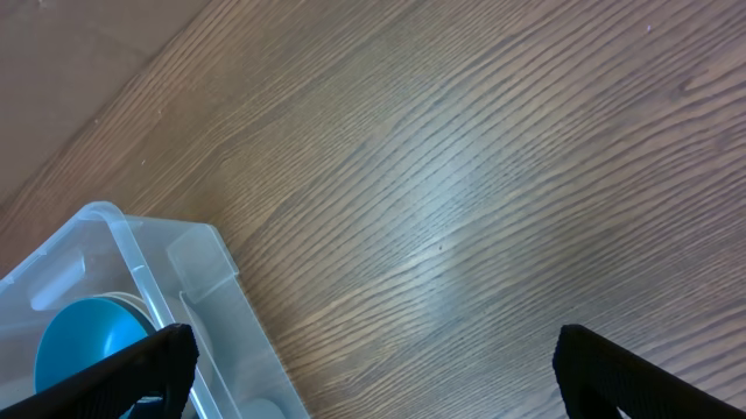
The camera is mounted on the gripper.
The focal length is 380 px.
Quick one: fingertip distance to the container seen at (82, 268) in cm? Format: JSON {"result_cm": 38.9}
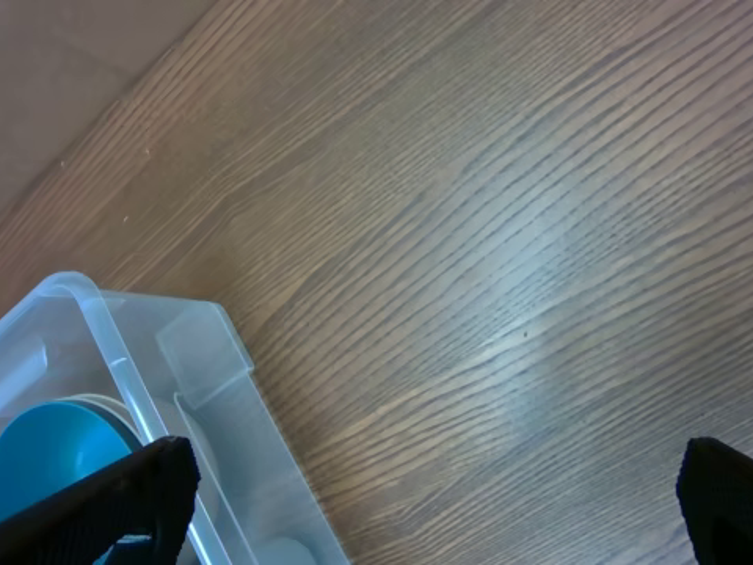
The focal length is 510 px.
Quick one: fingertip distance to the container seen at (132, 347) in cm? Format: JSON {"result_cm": 28.4}
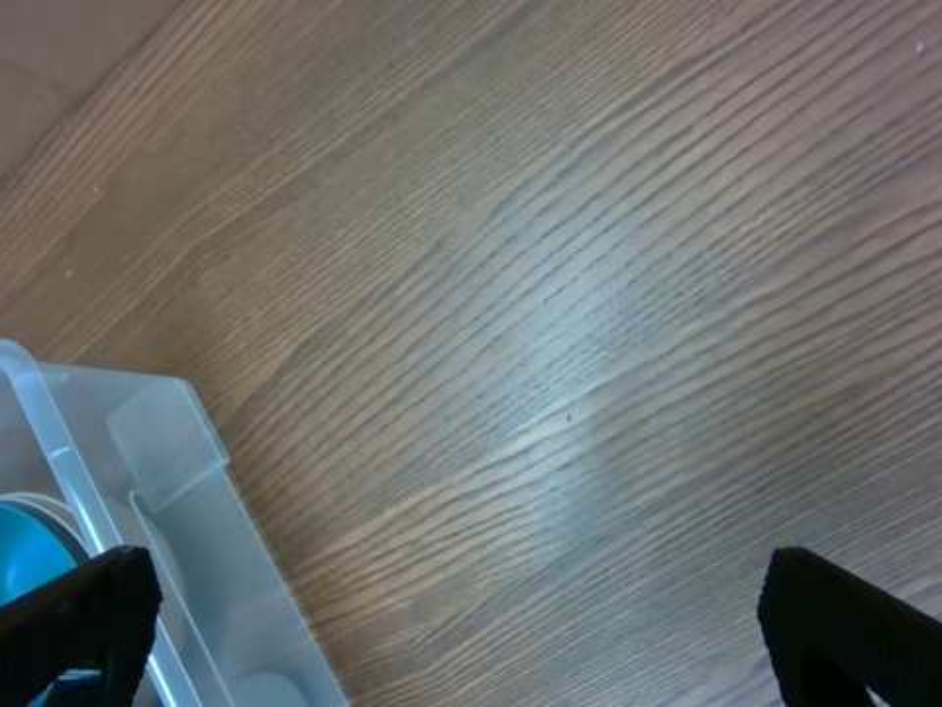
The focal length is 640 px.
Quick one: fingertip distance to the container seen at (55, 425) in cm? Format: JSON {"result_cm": 27.9}
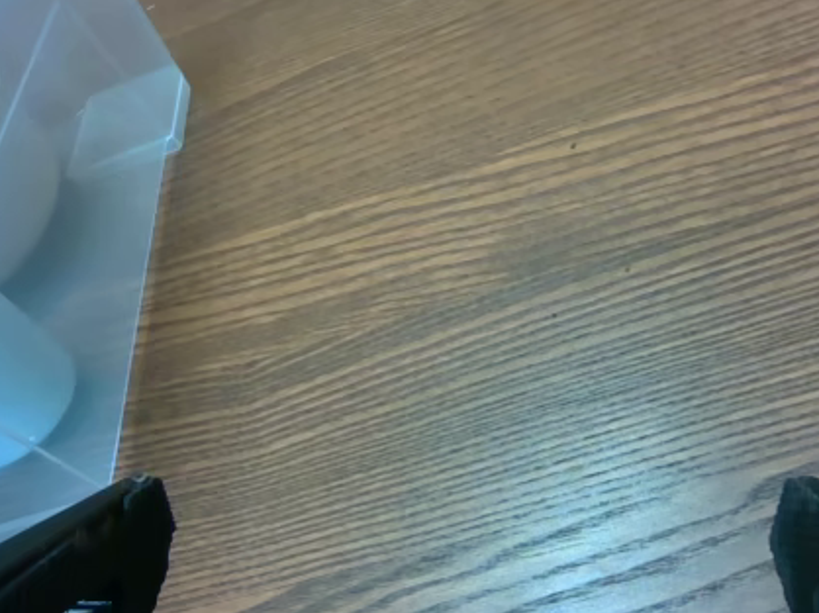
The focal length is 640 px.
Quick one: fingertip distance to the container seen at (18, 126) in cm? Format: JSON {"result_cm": 23.9}
